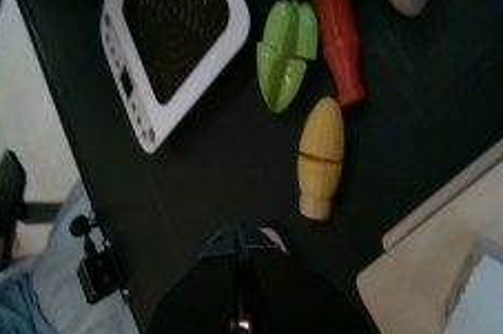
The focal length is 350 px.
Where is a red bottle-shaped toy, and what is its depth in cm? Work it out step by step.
Position in the image: (340, 38)
Opposite edges: (324, 46), (356, 40)
Size in pixels = √((356 − 324)² + (46 − 40)²) = 33 px
Real size ≈ 2.6 cm
Distance from the camera = focal length × real size ÷ size in pixels = 350 × 2.6 ÷ 33 = 27.6 cm
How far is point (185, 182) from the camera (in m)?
0.42
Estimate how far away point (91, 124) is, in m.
0.51
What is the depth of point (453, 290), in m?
0.18
